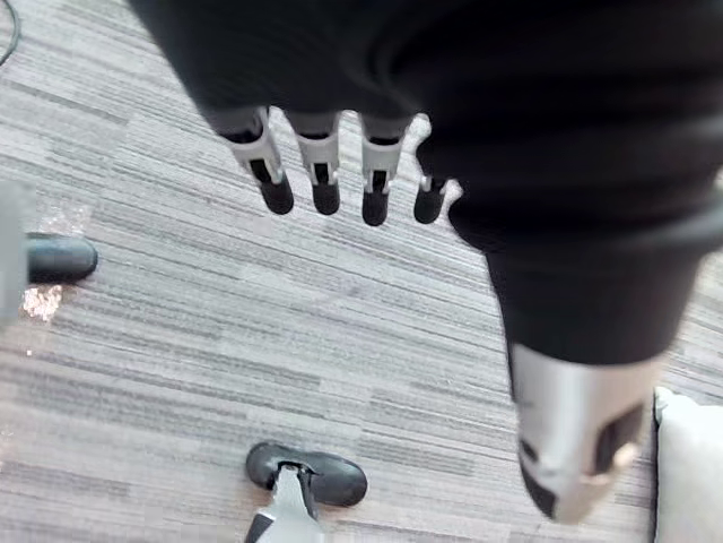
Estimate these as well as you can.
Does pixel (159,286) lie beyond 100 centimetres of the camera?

No

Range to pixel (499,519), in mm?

Roughly 584 millimetres.

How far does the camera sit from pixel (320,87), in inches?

Pixel (320,87) sits about 2.7 inches away.

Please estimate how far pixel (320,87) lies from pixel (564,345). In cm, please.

About 8.7 centimetres apart.

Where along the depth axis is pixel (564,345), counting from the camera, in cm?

Roughly 9.3 centimetres.

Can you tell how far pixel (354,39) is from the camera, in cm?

Close to 4.9 centimetres.

